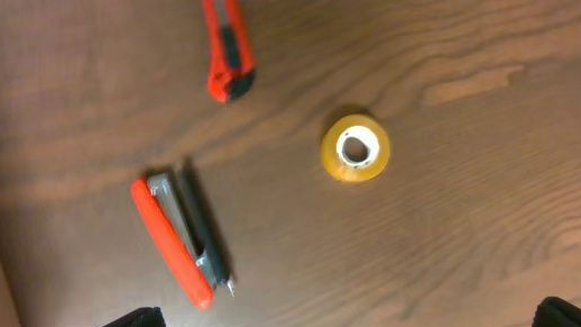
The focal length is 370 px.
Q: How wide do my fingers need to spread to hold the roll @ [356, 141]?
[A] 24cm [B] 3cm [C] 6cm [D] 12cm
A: [C]
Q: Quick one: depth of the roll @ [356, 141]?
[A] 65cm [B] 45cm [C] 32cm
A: [C]
